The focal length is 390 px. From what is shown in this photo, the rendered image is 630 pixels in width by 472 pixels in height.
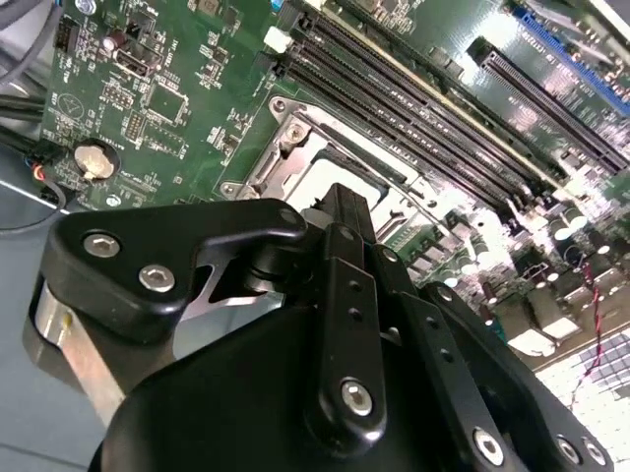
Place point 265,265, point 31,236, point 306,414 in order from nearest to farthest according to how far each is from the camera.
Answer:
1. point 306,414
2. point 265,265
3. point 31,236

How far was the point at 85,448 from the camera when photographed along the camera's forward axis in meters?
0.158

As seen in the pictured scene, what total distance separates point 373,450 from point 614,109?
0.185m

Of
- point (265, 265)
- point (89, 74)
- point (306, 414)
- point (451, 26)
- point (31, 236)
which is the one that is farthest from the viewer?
point (31, 236)

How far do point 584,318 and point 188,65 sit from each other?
252 mm

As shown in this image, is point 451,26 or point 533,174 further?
point 533,174

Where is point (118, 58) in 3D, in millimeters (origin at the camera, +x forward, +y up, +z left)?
(159, 72, 80)

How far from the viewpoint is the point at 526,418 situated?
83 mm

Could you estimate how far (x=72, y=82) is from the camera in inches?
7.12

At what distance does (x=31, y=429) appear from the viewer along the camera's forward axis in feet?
0.503

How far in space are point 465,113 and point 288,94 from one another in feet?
0.261

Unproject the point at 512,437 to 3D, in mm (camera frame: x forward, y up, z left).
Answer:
(84, -44, -43)

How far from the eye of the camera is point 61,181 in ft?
0.715

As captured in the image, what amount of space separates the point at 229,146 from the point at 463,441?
0.548 feet

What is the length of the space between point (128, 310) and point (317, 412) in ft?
0.119

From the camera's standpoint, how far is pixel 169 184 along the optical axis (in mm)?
213

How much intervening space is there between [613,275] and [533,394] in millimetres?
170

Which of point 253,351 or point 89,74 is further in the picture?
point 89,74

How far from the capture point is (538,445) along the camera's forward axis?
76mm

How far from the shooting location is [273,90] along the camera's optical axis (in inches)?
6.94

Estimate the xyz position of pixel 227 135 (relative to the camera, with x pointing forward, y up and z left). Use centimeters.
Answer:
(19.2, 4.9, 4.2)

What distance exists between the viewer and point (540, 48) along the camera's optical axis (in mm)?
157

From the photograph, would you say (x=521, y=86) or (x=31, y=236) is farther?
(x=31, y=236)
